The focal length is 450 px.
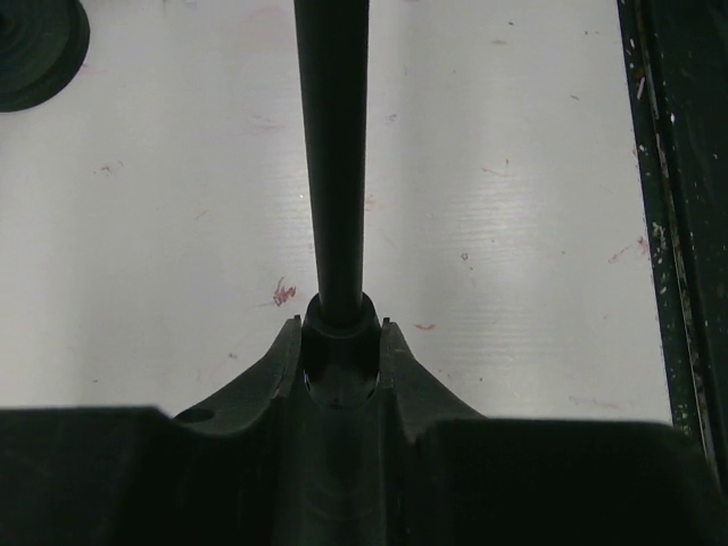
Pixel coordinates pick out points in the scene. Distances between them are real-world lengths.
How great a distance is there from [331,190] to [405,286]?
188 mm

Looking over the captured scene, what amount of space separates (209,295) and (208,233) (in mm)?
41

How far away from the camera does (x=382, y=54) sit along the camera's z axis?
31.2 cm

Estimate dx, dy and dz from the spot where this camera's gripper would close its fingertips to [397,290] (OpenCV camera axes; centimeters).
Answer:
(2.6, -1.1, 13.3)

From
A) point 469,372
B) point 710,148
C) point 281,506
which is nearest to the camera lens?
point 281,506

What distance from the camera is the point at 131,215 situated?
0.977ft

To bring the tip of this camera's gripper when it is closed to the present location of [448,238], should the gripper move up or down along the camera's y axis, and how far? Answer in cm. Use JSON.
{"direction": "up", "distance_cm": 4.4}

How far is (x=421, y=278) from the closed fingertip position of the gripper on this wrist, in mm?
141

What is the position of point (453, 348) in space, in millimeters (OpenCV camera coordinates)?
(53, 43, 274)

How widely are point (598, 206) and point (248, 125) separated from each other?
0.787ft

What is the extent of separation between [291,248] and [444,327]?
109mm

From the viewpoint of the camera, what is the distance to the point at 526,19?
1.025ft

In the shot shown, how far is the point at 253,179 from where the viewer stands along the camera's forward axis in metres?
0.299

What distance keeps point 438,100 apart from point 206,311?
8.23 inches

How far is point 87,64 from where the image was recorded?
0.320 m

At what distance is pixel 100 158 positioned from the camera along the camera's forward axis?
12.05 inches

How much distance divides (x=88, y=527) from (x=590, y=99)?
34.7 centimetres

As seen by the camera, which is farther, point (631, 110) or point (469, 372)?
point (631, 110)

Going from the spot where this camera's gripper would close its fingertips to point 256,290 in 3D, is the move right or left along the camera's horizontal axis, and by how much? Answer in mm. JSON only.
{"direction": "left", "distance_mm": 64}

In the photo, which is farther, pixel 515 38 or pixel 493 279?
pixel 515 38

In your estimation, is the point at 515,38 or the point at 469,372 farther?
the point at 515,38

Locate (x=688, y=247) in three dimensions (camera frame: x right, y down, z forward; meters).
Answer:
(0.206, -0.020, 0.282)

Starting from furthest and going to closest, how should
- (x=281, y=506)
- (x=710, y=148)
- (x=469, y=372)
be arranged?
(x=710, y=148), (x=469, y=372), (x=281, y=506)

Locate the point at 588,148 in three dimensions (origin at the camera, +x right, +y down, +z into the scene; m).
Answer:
(0.147, -0.086, 0.294)

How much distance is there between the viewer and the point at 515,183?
0.291 metres

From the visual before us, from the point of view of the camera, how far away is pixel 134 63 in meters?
0.319

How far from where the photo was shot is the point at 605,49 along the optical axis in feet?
1.004
